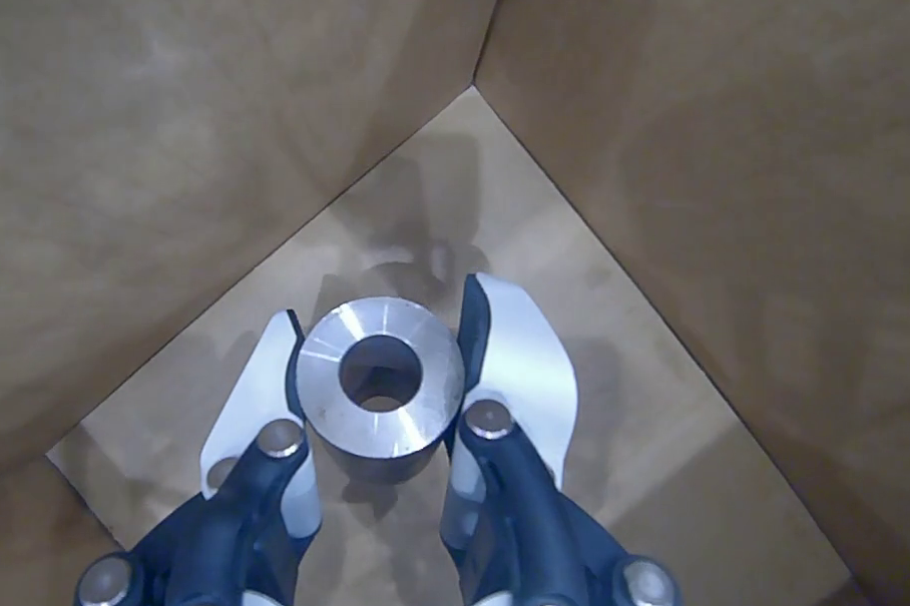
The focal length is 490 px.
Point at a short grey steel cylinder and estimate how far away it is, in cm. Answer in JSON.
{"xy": [380, 368], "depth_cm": 11.8}
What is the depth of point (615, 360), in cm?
18.9
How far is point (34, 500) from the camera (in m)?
0.175
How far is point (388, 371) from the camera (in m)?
0.118
